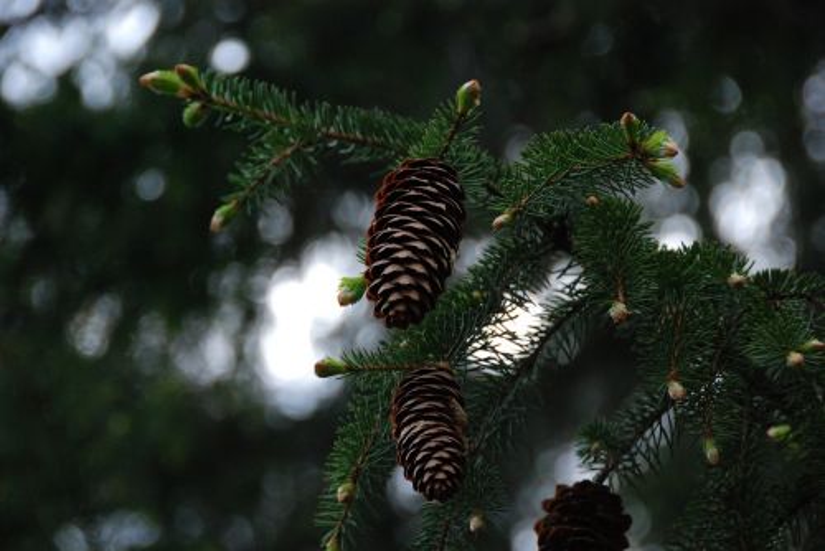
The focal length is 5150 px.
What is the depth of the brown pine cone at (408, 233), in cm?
264.4
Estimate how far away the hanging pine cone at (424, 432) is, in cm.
262.1
